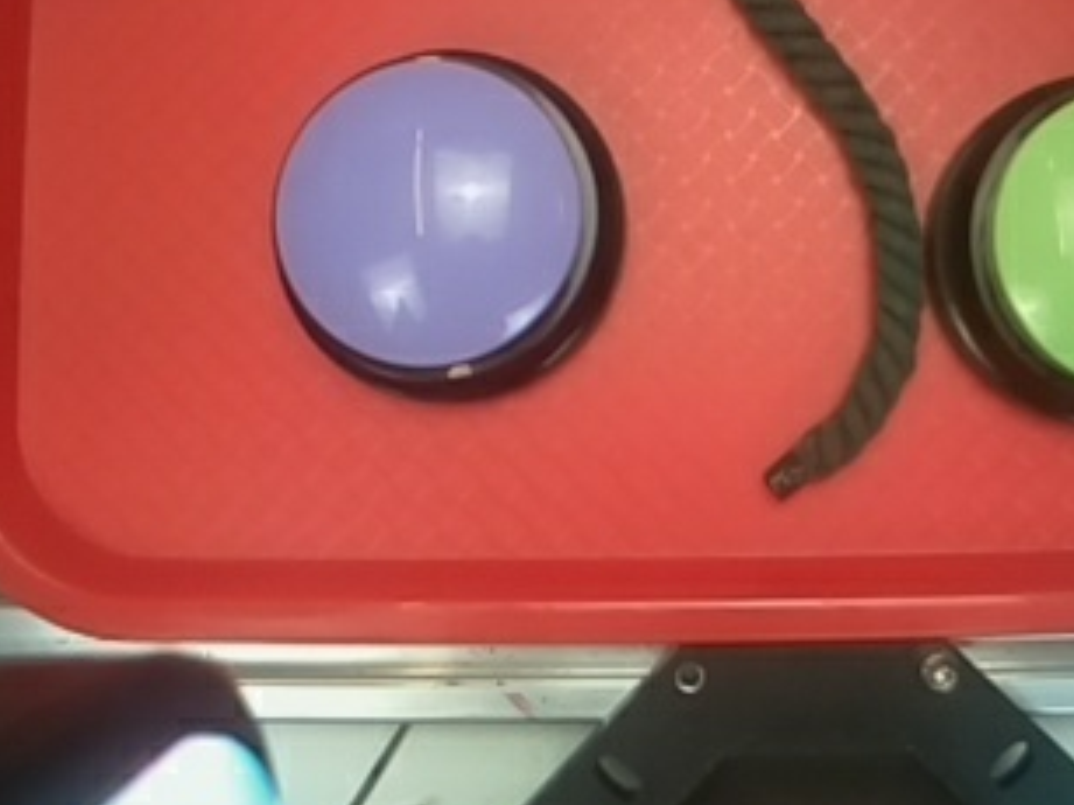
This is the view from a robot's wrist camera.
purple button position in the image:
<442, 218>
